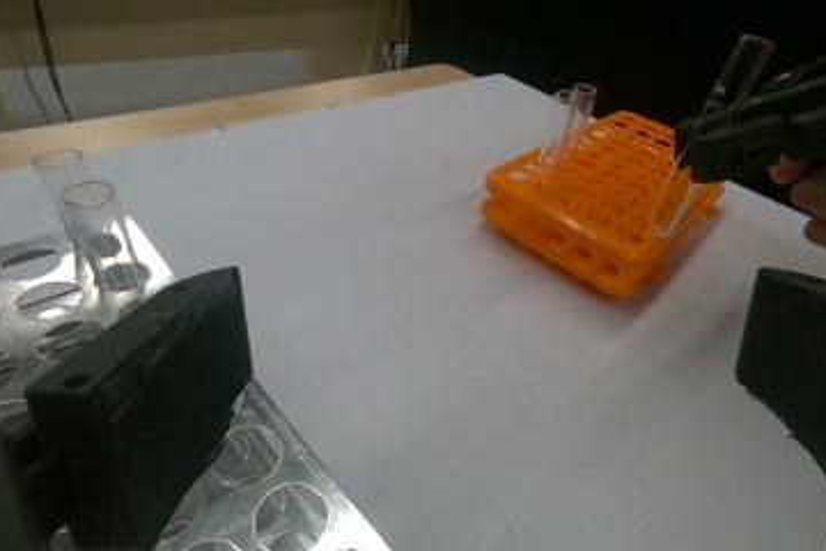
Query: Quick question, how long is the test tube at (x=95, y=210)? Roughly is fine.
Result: 4 cm.
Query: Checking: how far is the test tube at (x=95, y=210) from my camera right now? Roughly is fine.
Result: 16 cm.
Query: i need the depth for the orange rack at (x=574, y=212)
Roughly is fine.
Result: 33 cm.
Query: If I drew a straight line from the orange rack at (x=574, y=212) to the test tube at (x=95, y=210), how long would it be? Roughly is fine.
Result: 26 cm.
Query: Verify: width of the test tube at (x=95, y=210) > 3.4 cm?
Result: No.
